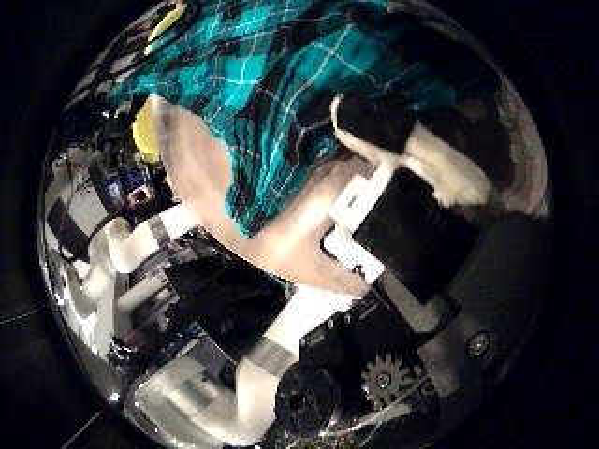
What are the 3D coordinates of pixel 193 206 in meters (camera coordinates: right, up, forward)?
(-0.207, 0.029, 0.248)

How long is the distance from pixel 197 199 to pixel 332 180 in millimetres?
240

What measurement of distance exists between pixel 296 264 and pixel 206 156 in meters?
0.167

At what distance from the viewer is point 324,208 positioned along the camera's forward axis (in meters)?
0.096

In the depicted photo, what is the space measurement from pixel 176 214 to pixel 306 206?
432 mm

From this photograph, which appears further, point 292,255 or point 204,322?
point 204,322

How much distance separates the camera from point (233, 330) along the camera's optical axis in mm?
260

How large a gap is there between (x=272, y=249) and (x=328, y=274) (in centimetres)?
6.7

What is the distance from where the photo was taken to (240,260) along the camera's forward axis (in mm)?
373

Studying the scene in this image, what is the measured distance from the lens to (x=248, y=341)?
250 millimetres

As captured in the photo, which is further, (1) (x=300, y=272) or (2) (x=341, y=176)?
(1) (x=300, y=272)

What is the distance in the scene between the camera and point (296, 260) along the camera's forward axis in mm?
141

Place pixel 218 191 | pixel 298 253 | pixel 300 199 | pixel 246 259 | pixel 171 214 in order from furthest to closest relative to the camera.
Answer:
1. pixel 171 214
2. pixel 246 259
3. pixel 218 191
4. pixel 298 253
5. pixel 300 199

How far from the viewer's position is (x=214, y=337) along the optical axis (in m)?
0.222

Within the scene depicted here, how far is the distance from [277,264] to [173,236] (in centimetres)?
38.2

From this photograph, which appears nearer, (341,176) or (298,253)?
(341,176)

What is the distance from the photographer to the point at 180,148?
0.181 meters

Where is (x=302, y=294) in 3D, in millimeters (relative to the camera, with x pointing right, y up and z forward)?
(12, -130, 229)

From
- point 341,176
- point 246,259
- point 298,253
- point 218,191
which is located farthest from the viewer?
point 246,259

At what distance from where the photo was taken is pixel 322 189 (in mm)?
91

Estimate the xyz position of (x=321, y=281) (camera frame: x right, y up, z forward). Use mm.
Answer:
(26, -62, 135)

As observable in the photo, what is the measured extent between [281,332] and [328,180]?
21.3cm

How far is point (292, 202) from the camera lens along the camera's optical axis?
0.109 meters
